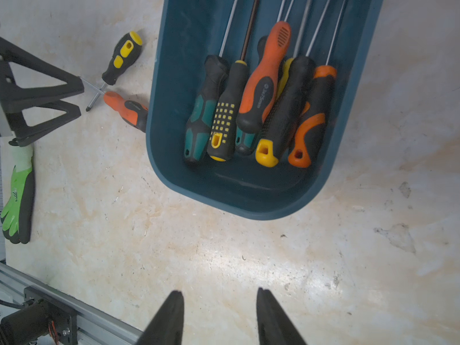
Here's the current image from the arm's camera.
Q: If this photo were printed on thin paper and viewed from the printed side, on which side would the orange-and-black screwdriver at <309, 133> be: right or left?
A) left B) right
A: B) right
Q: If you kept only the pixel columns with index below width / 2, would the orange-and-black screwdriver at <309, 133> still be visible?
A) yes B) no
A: B) no
